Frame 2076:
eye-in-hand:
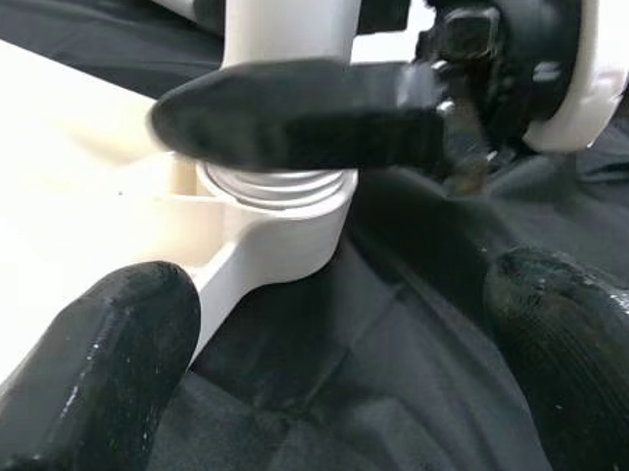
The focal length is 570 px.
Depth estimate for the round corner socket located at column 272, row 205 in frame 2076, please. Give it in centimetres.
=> About 16 cm
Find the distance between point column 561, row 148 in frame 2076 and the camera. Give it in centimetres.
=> About 16 cm
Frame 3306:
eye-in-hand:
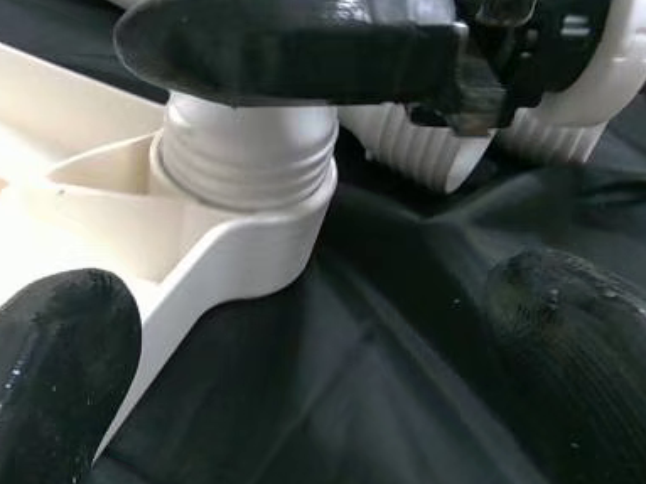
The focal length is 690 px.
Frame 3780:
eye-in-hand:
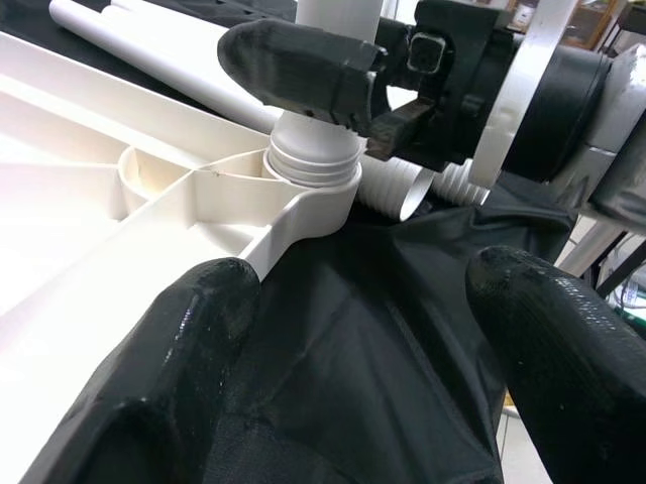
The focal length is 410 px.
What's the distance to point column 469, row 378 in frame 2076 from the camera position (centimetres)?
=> About 17 cm
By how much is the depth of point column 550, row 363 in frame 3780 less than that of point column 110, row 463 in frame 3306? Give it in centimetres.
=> 8 cm
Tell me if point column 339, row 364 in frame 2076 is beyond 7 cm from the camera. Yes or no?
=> Yes
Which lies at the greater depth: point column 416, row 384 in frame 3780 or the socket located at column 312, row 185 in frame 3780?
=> The socket located at column 312, row 185 in frame 3780
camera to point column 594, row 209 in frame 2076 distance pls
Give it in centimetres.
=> About 25 cm
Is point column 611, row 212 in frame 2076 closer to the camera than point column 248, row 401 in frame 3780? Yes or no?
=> No
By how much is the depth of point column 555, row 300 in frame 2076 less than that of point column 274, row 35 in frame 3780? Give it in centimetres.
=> 5 cm
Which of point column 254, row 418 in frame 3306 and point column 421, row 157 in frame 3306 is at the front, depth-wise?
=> Point column 254, row 418 in frame 3306
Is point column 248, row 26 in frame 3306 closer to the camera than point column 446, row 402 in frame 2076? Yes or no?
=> Yes
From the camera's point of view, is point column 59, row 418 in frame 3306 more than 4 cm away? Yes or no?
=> Yes
